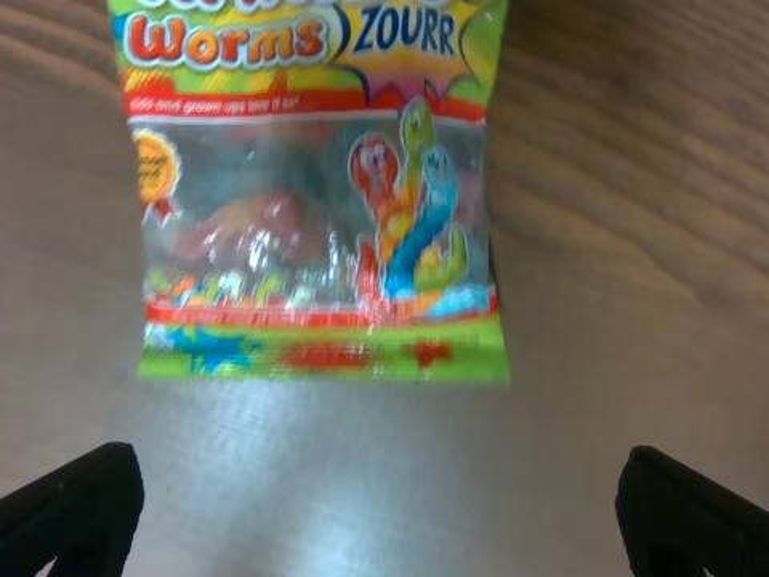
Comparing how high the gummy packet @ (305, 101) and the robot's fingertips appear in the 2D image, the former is higher.
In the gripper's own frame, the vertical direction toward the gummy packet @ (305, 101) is up.
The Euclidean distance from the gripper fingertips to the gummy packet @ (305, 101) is 121 millimetres.
